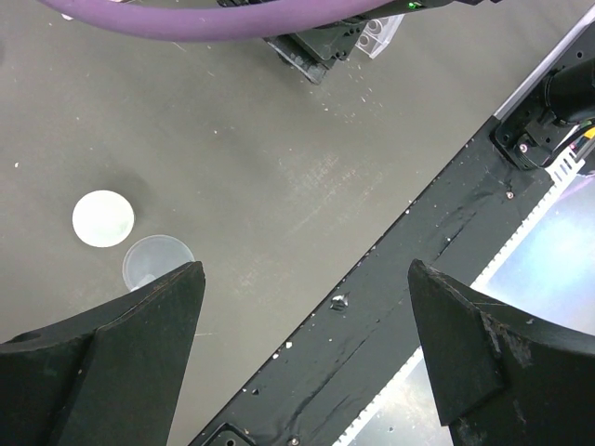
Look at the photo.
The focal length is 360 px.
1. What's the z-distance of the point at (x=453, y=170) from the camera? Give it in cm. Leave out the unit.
39.9
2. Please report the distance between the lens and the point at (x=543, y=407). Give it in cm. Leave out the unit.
6.4
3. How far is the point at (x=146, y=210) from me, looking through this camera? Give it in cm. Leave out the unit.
33.1
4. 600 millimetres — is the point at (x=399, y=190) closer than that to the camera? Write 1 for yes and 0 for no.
1
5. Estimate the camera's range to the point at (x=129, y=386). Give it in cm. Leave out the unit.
8.9
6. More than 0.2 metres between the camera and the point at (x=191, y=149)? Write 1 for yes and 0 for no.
1
